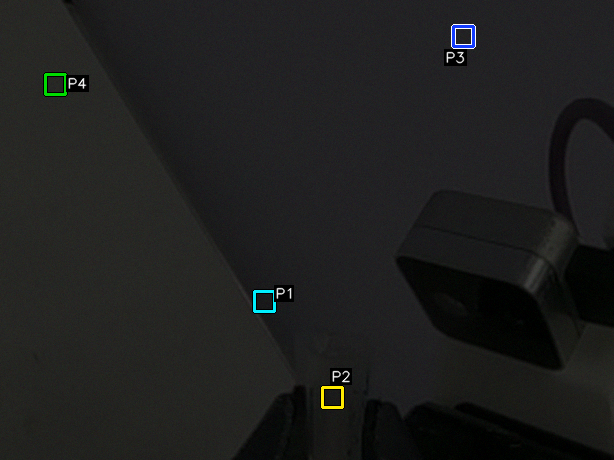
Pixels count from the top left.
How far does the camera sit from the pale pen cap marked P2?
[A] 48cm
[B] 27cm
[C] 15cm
C
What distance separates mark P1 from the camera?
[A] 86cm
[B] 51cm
A
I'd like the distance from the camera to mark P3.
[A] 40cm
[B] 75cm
B
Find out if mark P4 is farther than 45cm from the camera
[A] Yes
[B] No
A
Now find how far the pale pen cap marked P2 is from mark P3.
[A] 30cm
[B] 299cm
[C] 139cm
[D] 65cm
D
